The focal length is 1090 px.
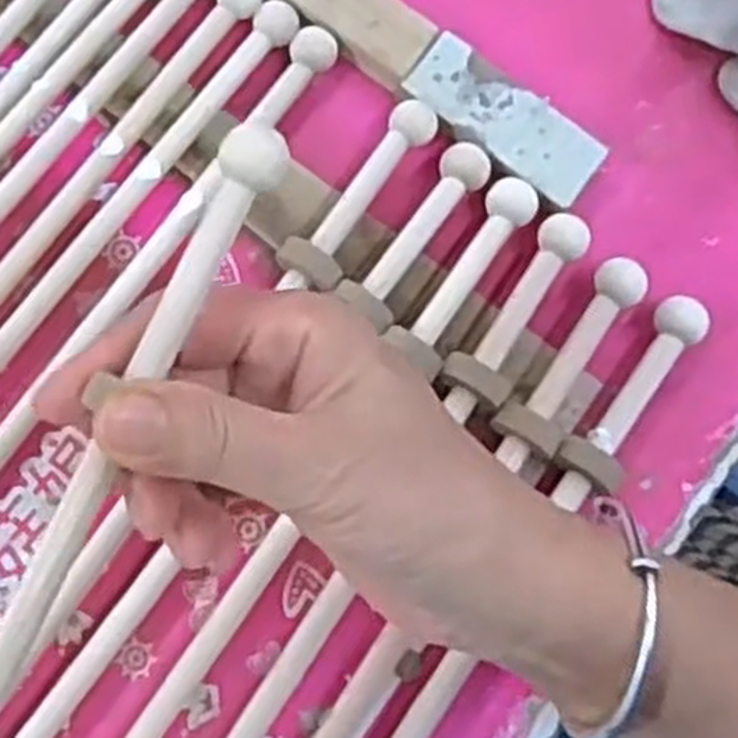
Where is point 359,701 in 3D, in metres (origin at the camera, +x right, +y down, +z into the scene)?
(-0.005, 0.117, 0.409)

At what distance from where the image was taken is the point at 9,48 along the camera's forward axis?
16.67 inches

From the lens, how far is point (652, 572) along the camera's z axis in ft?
1.013

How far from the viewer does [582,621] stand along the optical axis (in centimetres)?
30.7

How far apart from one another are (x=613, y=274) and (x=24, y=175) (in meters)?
0.232

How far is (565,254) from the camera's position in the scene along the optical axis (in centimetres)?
42.6

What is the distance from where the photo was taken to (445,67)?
0.433 metres

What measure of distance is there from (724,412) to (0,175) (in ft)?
0.977

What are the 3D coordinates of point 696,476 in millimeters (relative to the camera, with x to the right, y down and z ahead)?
(122, 38, 439)

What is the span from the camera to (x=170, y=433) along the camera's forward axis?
0.268 meters

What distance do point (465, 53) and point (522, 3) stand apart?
46mm

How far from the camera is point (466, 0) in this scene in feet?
1.502

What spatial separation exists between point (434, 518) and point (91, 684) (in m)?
0.175

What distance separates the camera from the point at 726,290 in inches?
17.63

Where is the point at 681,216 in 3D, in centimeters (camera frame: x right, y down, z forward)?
(12.3, -6.2, 45.0)

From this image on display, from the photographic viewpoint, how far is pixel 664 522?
0.434m
